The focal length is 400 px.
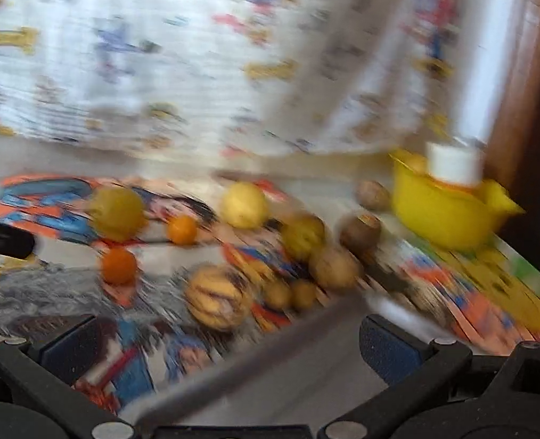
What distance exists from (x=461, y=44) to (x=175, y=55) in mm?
523

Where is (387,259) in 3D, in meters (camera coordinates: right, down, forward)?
(0.152, 0.050, 0.496)

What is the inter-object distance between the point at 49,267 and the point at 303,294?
0.224m

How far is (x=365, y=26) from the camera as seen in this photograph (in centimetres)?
51.3

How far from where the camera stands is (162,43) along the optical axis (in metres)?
0.385

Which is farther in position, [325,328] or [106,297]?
[325,328]

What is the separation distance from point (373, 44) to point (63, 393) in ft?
1.903

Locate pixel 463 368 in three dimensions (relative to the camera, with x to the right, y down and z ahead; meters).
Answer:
(0.044, 0.033, 0.078)

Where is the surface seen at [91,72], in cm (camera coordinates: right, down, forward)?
(-18.6, -15.7, 37.2)

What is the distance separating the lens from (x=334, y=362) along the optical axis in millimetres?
302

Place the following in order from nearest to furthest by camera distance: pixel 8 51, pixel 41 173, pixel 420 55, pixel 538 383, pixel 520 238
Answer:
1. pixel 538 383
2. pixel 8 51
3. pixel 41 173
4. pixel 420 55
5. pixel 520 238

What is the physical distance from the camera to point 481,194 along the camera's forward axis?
61.7cm

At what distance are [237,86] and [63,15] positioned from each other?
0.215 m

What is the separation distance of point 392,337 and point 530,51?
67.9 centimetres

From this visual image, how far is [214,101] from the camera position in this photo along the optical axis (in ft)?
1.454

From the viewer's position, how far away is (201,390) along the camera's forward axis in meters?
0.238

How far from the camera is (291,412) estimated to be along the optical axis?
0.248 meters

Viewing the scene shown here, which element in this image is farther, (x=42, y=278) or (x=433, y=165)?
(x=433, y=165)

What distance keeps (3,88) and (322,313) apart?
15.95 inches

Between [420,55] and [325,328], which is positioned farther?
[420,55]

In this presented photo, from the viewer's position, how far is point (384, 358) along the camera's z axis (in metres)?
0.106

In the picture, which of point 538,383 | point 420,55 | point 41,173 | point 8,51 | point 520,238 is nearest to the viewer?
point 538,383

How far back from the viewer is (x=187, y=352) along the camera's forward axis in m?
0.270
